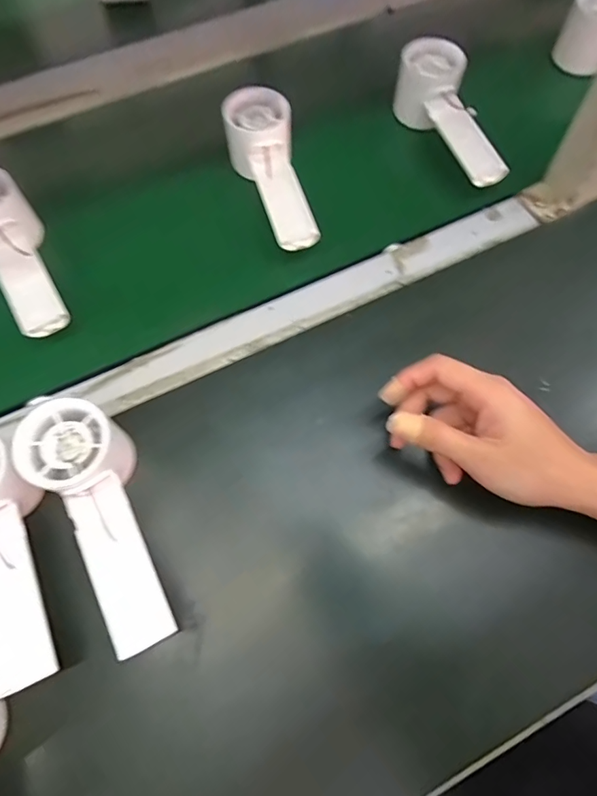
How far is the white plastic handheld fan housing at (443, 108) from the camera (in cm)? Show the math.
Endpoints: (423, 36), (481, 188)
Actual size ≈ 15.4 cm
Size in the image = sqrt((481 - 423)^2 + (188 - 36)^2) = 163 px
Focal length ≈ 460 px
Depth = focal length * actual size / size in the image = 460 * 15.4 / 163 = 43.5 cm
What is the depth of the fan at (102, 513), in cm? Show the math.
Endpoints: (46, 400), (172, 635)
Actual size ≈ 17.2 cm
Size in the image = sqrt((172 - 46)^2 + (635 - 400)^2) = 267 px
Depth = focal length * actual size / size in the image = 460 * 17.2 / 267 = 29.6 cm
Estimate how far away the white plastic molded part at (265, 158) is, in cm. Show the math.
Endpoints: (250, 86), (290, 252)
Actual size ≈ 15.2 cm
Size in the image = sqrt((290 - 250)^2 + (252 - 86)^2) = 171 px
Depth = focal length * actual size / size in the image = 460 * 15.2 / 171 = 40.9 cm
